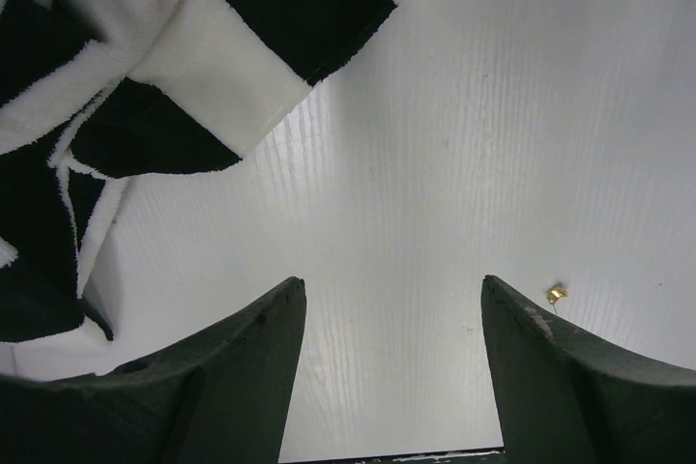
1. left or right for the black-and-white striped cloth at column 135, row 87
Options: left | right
left
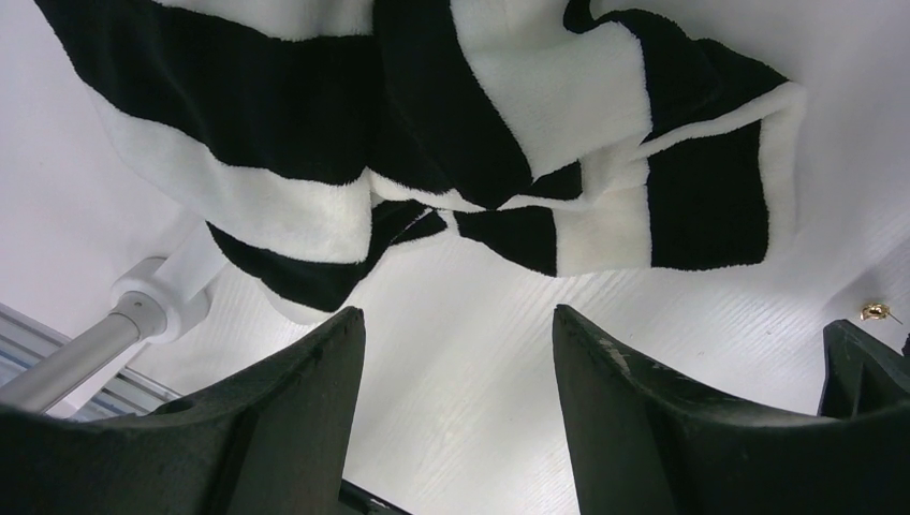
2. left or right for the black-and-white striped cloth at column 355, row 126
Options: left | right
left
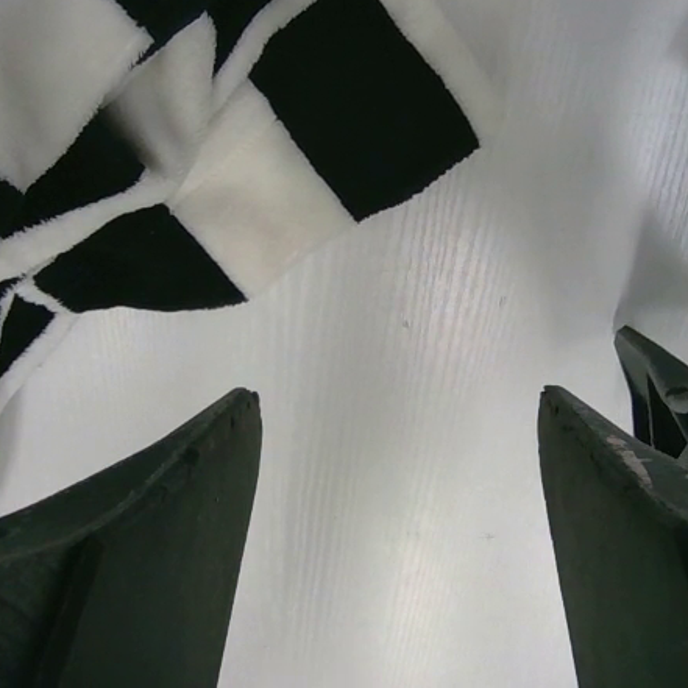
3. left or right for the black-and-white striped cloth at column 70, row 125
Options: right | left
left
